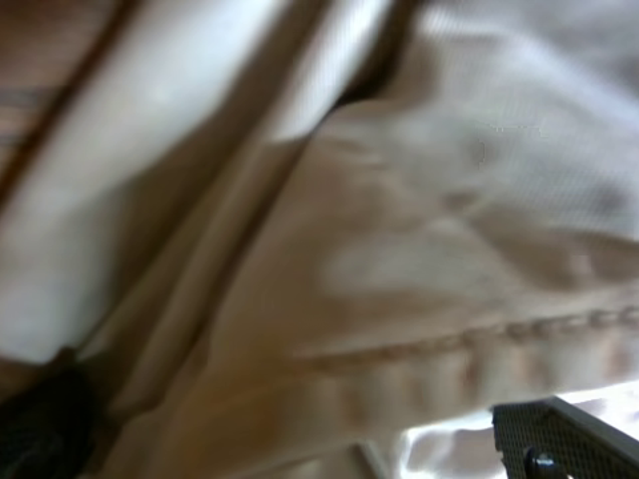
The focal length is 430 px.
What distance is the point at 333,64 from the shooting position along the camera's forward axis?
0.07 m

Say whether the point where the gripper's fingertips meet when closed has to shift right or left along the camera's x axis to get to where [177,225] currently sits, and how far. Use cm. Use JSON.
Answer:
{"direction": "left", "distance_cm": 1.9}

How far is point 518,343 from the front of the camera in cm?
9.1

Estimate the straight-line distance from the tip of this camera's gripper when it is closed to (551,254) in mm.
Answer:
66

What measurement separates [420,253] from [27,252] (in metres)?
0.07

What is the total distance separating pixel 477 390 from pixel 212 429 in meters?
0.05

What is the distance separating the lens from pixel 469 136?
0.09 m

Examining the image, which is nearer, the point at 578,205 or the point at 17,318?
the point at 17,318

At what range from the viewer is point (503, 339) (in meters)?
0.09

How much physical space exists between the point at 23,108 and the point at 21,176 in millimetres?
11

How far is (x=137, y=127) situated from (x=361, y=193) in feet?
0.13

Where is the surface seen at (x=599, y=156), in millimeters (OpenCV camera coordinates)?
(63, -19, 101)

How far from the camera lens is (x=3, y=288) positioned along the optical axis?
70 mm

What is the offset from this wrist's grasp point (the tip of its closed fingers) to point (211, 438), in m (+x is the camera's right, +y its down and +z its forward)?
(-0.014, 0.003, -0.016)

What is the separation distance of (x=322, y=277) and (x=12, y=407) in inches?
2.26

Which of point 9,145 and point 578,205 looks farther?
point 578,205

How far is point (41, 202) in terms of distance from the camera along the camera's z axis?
2.60 inches

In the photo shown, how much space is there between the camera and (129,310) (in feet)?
0.26

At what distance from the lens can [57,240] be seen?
70mm

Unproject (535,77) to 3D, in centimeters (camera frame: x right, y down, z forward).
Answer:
(4.4, -3.3, 9.0)

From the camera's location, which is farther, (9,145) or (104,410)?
(104,410)

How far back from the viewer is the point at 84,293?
77 mm

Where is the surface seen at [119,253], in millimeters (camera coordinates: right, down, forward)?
(-36, 3, 76)
